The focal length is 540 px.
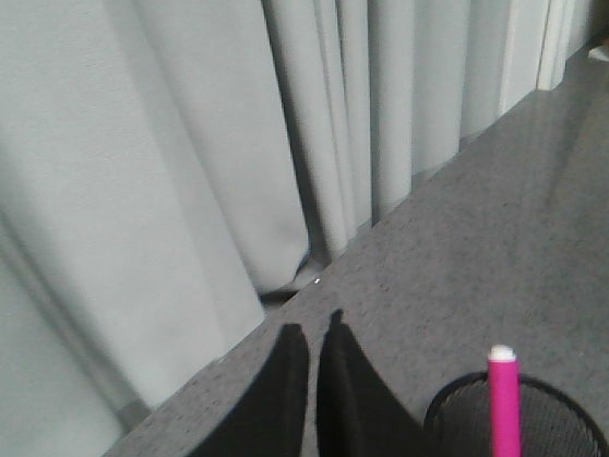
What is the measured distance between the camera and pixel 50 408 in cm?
35.9

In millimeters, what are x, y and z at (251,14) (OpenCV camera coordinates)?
(-38, -152, 380)

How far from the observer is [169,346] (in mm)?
414

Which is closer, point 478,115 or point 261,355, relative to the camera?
point 261,355

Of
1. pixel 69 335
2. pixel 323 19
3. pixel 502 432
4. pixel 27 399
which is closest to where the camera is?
pixel 502 432

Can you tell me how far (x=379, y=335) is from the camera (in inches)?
18.08

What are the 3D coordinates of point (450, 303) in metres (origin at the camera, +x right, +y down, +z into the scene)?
(0.129, 0.067, 0.479)

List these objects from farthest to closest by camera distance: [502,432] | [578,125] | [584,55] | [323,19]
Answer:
1. [584,55]
2. [578,125]
3. [323,19]
4. [502,432]

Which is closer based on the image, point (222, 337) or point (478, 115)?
point (222, 337)

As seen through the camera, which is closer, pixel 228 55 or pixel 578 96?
pixel 228 55

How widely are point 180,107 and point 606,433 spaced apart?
1.221 ft

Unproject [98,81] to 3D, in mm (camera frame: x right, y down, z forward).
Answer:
(-108, -77, 284)

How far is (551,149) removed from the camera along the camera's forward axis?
668 mm

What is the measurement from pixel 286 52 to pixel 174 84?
0.327ft

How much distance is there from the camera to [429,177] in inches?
27.05

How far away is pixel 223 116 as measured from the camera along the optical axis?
16.16 inches

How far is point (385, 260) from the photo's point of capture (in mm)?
534

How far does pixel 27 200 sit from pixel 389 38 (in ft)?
1.16

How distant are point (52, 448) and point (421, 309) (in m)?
0.30

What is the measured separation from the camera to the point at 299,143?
0.49 m

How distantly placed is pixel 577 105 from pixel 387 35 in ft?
1.29

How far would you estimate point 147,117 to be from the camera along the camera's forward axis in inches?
12.22

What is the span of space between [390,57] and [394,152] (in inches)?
4.30
